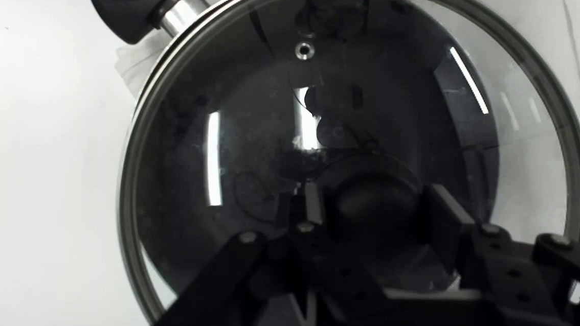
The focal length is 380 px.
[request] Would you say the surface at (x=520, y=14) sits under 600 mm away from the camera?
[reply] yes
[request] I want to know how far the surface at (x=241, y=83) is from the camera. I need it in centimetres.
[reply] roughly 19.8 cm
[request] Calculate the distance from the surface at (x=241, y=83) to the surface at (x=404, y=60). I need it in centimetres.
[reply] roughly 8.6 cm
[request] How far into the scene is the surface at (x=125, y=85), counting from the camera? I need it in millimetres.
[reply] roughly 347 mm
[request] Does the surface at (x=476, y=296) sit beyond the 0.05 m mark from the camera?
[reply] yes
